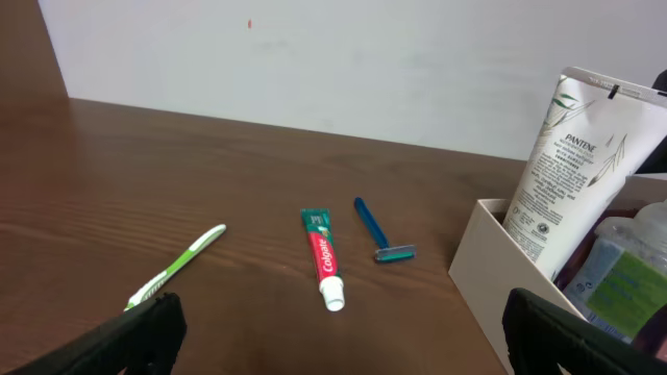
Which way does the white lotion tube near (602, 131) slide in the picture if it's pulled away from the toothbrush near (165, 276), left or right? Right.
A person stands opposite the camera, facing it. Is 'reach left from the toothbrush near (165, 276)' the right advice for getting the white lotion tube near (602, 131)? Yes.
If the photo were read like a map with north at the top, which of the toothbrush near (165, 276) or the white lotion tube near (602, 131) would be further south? The toothbrush.
